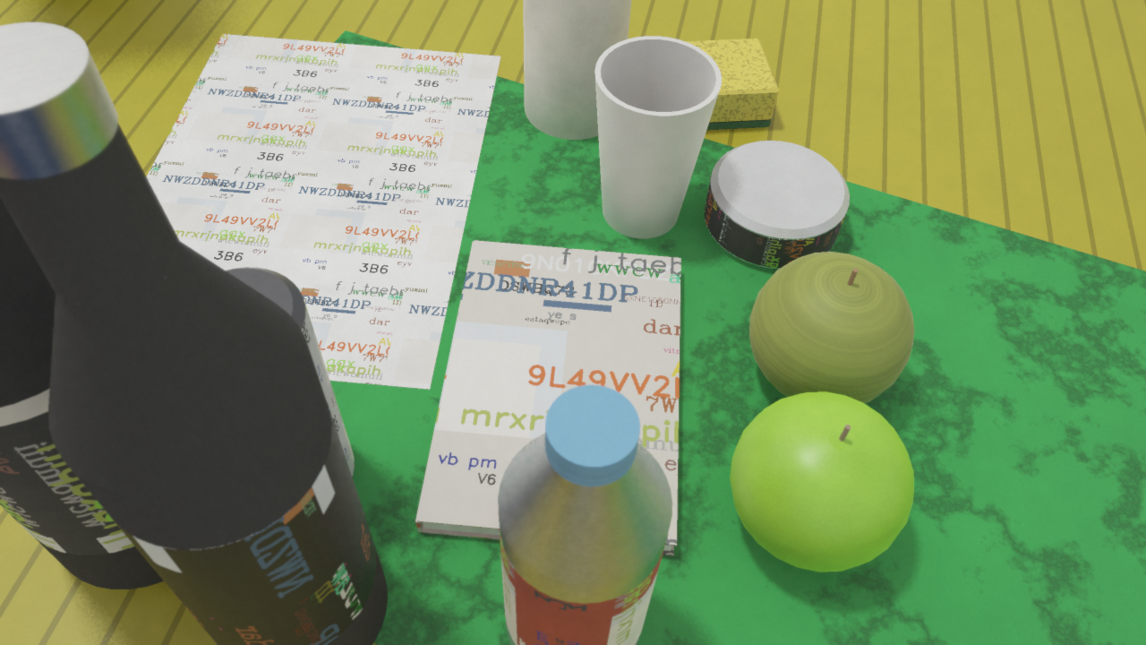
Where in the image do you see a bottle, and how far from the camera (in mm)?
[178,378], 239 mm

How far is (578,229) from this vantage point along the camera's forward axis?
0.574m

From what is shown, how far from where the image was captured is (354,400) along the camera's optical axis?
492 mm

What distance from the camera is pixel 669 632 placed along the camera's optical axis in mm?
422

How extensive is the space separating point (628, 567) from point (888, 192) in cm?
39.0

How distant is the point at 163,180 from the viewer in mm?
588

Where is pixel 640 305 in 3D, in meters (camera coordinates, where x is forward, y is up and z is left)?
(0.522, 0.009, -0.039)

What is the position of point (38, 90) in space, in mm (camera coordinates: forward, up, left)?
(181, 46, 106)

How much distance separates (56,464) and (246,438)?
5.04 inches

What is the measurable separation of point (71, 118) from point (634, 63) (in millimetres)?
387

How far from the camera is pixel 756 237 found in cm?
53.9

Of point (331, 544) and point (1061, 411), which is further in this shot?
point (1061, 411)

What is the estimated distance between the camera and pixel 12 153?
7.23 inches

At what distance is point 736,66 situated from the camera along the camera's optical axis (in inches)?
24.71

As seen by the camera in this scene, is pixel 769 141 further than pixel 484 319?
Yes

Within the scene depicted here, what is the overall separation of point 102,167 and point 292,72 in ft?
1.622

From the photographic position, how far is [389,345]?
51.5cm

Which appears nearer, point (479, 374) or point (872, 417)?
point (872, 417)
